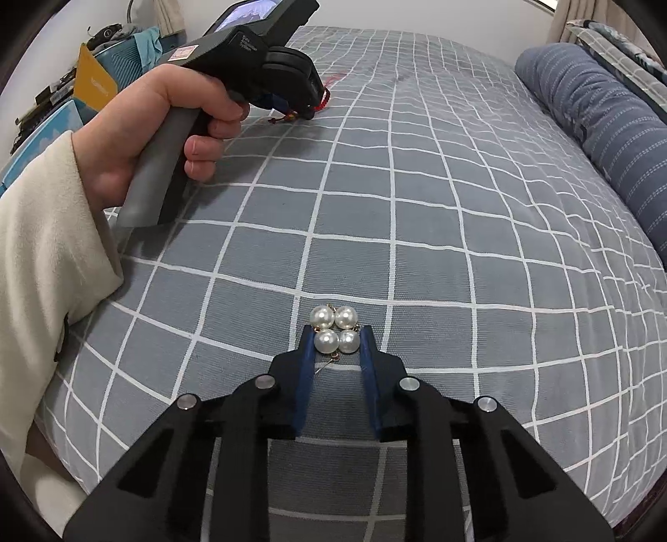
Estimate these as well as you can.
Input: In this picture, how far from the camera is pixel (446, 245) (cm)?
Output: 15.0 cm
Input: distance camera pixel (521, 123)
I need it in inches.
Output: 13.3 in
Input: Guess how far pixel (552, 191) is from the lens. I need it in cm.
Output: 20.1 cm
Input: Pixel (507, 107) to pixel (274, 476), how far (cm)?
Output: 67.1 cm
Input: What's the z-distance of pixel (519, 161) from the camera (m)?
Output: 0.229 m
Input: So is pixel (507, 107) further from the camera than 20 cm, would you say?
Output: yes
